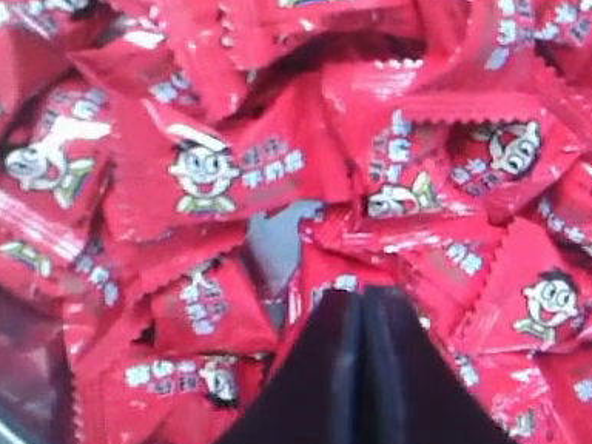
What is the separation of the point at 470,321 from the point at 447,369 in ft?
0.245

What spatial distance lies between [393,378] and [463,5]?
67 mm

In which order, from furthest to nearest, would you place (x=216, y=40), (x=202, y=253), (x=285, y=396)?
(x=202, y=253)
(x=216, y=40)
(x=285, y=396)

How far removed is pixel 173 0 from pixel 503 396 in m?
0.111

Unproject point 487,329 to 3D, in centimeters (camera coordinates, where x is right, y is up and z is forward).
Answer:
(4.2, -2.3, 16.6)

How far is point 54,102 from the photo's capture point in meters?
0.150

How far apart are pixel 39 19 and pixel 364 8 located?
59mm

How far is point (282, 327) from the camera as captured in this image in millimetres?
176

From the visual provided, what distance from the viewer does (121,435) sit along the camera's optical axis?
16.7 cm

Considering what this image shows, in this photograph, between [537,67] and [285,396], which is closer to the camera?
[285,396]

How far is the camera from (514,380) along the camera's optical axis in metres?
0.173

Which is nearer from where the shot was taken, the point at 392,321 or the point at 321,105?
the point at 392,321

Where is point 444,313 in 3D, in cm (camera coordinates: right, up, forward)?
(3.2, -2.0, 16.5)

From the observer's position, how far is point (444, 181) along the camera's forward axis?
14.7 centimetres

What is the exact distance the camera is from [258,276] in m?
0.177

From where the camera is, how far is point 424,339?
9.9cm

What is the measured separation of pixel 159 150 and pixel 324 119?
33 mm

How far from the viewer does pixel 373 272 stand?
0.166 metres

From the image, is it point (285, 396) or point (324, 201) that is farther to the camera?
point (324, 201)

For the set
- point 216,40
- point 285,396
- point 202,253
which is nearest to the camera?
point 285,396

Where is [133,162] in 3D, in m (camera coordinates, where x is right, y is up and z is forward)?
(-0.030, 0.011, 0.143)

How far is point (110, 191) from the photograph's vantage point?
0.156 meters
